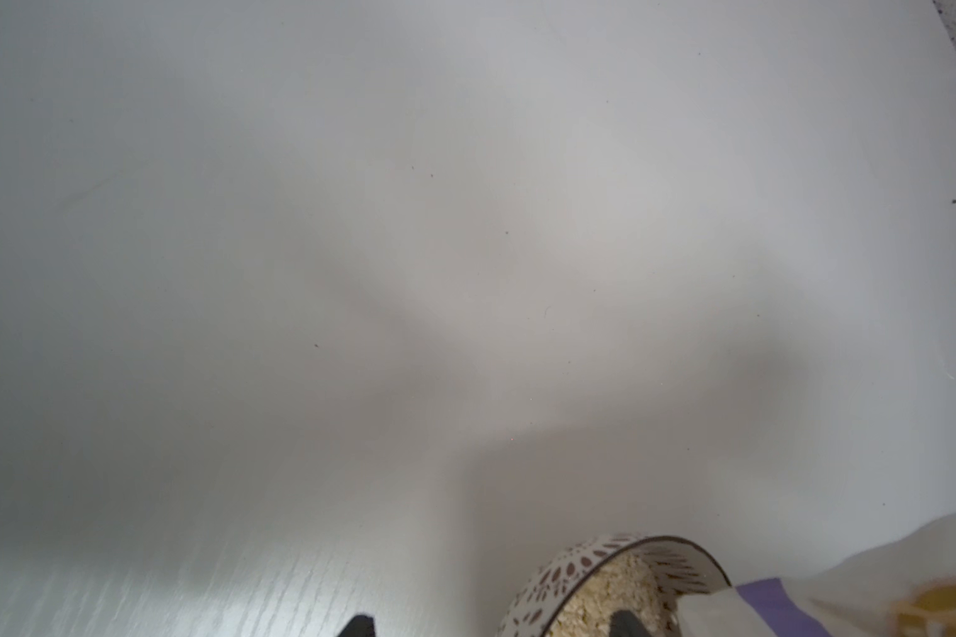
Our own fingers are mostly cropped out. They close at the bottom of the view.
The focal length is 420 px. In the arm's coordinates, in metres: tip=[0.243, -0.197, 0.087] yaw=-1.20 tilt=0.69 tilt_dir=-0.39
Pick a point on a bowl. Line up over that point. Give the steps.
Bowl: at (571, 570)
Going straight down, the gripper lands at: (402, 527)
Gap right in the picture ≈ 0.041 m
Gap up in the picture ≈ -0.006 m
Picture right, in the arm's axes = (cos(yaw), sin(yaw)) = (cos(-1.20), sin(-1.20)) = (0.362, -0.932)
Picture up, in the arm's axes = (-sin(yaw), cos(yaw)) = (0.932, 0.362)
Move = gap right × picture right + gap up × picture up = 0.041 × (0.362, -0.932) + (-0.006) × (0.932, 0.362) = (0.009, -0.040) m
New position = tip + move = (0.243, -0.197) + (0.009, -0.040) = (0.252, -0.237) m
Distance to move = √(0.009² + (-0.040)²) = 0.041 m
Lined up already (within 0.02 m)? 0.041 ≥ 0.02, so no
